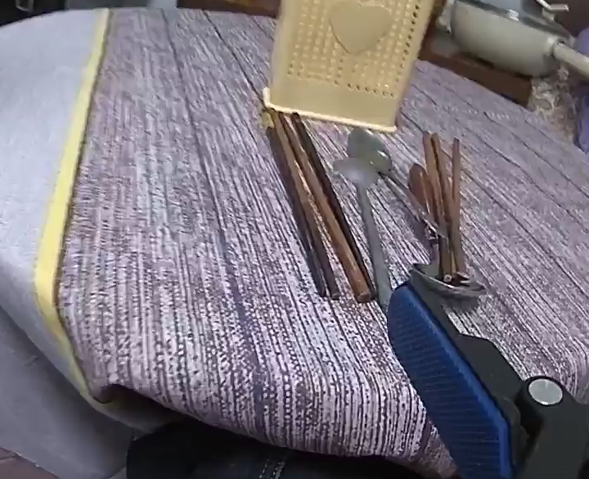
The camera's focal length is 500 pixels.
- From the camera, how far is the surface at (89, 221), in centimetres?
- approximately 25.7 centimetres
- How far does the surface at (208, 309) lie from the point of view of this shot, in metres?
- approximately 0.229 metres
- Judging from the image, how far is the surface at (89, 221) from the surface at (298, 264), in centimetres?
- approximately 11.6 centimetres
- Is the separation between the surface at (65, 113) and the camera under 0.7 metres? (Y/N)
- Y
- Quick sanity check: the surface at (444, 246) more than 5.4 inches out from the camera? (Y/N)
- Y
